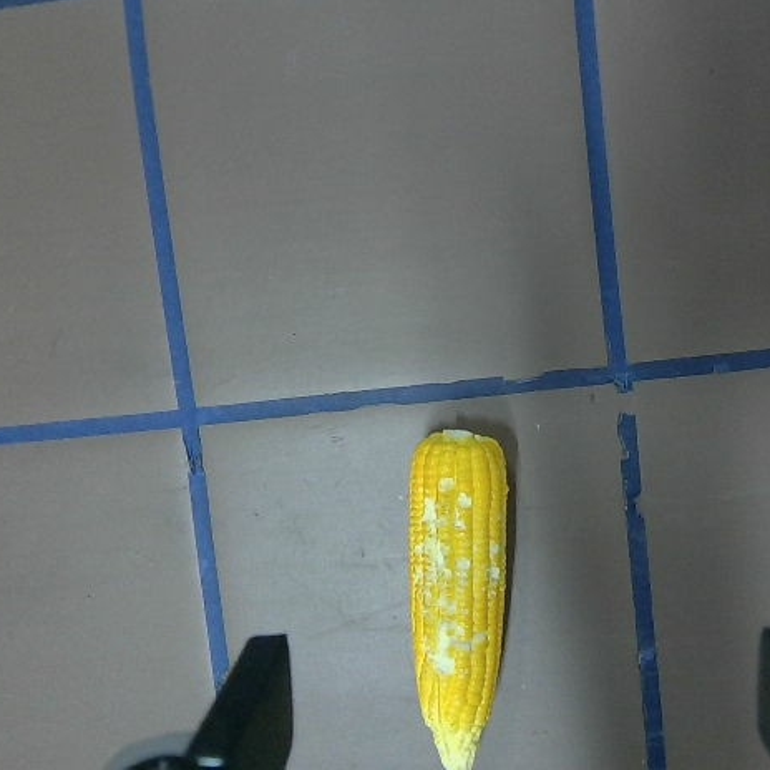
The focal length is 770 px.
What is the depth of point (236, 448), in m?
0.430
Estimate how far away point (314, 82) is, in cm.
41.2
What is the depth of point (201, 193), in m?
0.420
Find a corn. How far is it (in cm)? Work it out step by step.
Location: (460, 467)
Endpoints: (411, 599), (504, 600)
Size in pixels = sqrt((504 - 411)^2 + (600 - 599)^2) = 93 px
True size ≈ 4.7 cm
Distance = focal length * true size / size in pixels = 770 * 4.7 / 93 = 38.9 cm
